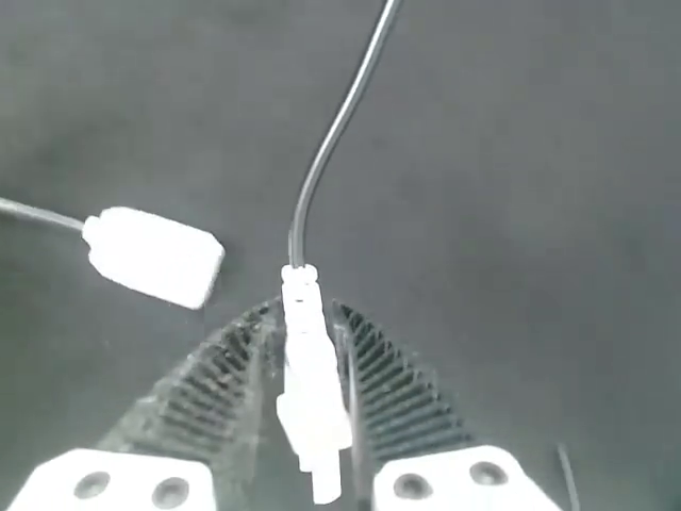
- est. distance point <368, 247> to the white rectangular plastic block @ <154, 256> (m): 0.102
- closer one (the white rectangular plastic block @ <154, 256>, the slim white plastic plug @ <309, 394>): slim white plastic plug
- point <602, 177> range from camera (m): 0.242
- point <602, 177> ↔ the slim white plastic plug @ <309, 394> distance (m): 0.200
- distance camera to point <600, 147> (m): 0.238
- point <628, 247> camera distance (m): 0.251
